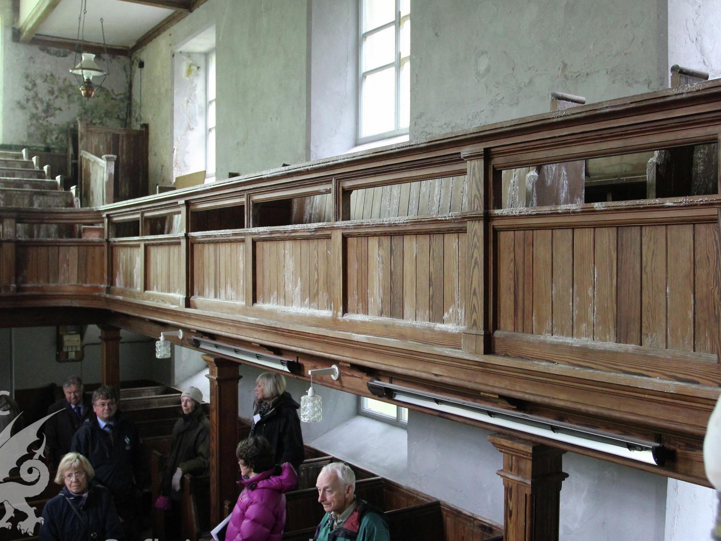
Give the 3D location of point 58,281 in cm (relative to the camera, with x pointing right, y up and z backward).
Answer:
(-372, -13, -940)

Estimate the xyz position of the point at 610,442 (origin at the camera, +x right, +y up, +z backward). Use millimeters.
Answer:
(1009, -696, -2997)

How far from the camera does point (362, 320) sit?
4.36 meters

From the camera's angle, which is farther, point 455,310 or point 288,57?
point 288,57

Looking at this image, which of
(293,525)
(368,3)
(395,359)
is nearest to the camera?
(395,359)

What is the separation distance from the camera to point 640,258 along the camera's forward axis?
2796 mm

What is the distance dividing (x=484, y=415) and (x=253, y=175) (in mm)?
2627

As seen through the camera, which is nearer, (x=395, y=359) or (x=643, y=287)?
(x=643, y=287)

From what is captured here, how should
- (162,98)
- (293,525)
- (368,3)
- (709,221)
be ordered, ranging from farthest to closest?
1. (162,98)
2. (368,3)
3. (293,525)
4. (709,221)

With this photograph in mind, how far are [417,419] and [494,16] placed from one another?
3633 millimetres

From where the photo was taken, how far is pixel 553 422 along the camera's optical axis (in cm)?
325

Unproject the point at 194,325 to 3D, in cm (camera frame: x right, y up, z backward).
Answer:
(-145, -48, -664)

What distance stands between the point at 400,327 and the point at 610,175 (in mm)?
1435

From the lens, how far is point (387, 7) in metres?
8.32

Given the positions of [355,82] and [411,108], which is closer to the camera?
[411,108]

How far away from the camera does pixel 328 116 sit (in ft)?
28.5

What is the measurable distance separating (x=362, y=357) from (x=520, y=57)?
8.97ft

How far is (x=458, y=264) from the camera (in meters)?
3.64

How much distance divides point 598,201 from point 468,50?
8.02ft

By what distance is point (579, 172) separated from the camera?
4093 mm

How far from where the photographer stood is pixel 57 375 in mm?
14065

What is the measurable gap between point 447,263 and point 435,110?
10.1ft

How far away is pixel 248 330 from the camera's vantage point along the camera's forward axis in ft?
18.7
